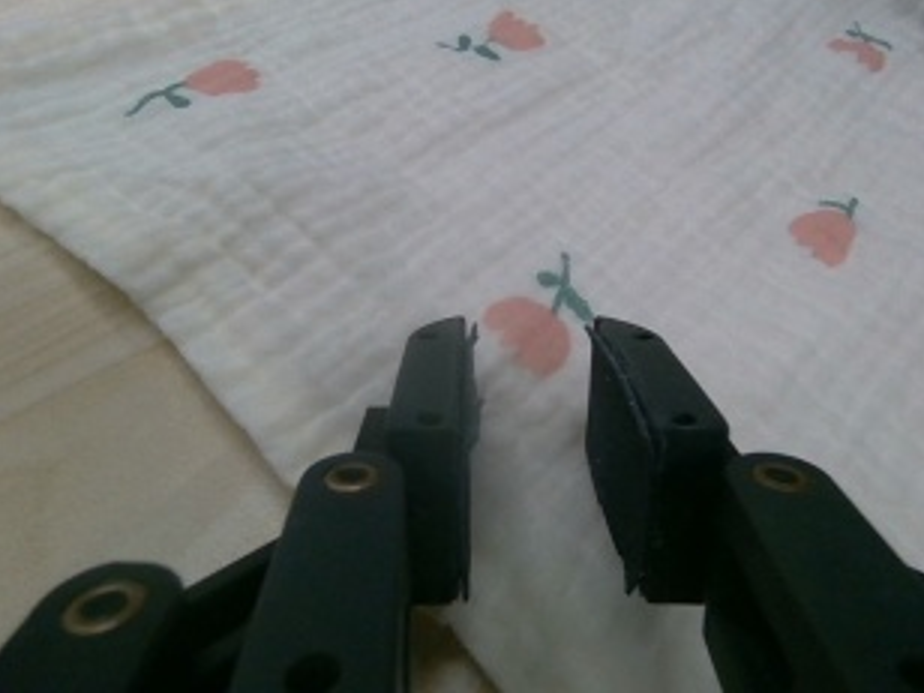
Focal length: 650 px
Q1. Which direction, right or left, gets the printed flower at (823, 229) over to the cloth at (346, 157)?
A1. Left.

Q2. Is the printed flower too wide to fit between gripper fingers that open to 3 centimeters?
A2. No.

